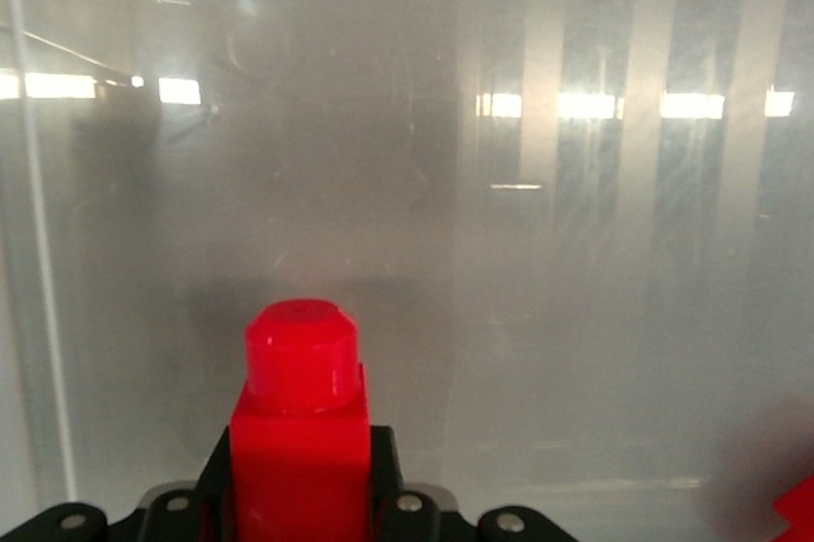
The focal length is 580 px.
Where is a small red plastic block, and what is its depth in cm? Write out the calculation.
Pixel: (300, 432)
Endpoints: (230, 434), (368, 428)
Size in pixels = √((368 − 230)² + (434 − 428)²) = 138 px
Physical size ≈ 3.0 cm
Depth = focal length × physical size ÷ size in pixels = 580 × 3.0 ÷ 138 = 12.6 cm
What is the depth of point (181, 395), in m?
0.182
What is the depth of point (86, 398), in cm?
18.2
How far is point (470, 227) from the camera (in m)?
0.170
